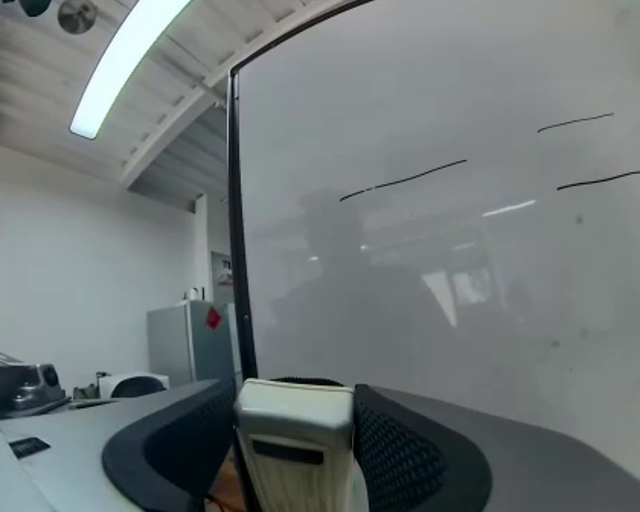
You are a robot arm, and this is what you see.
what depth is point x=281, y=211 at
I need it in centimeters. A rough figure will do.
roughly 26 centimeters
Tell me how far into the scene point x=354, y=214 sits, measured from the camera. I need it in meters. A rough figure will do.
roughly 0.22 meters
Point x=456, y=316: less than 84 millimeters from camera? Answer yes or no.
no
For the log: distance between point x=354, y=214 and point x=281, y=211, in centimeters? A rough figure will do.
roughly 9 centimeters
